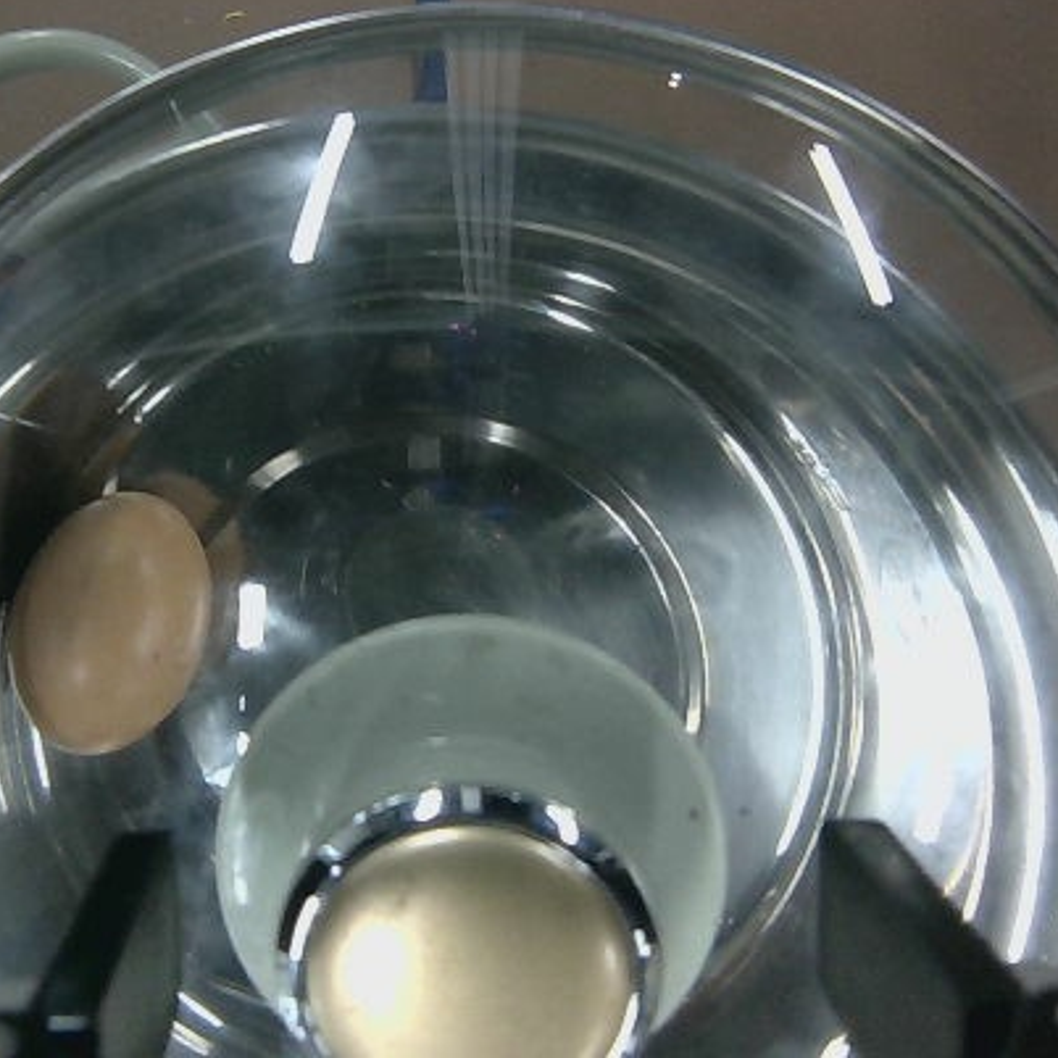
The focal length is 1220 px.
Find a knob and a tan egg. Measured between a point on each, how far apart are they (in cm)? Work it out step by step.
Knob: pixel (461, 954), depth ≈ 15.1 cm
Tan egg: pixel (111, 625), depth ≈ 25.7 cm
Difference in the image plane ≈ 7.3 cm
Depth difference = 25.7 − 15.1 = 10.6 cm
Distance = √(difference in the image plane² + depth difference²) = √(7.3² + 10.6²) = 12.9 cm
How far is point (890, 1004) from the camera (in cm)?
11.6
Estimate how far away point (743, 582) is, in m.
0.28
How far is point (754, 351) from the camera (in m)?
0.23
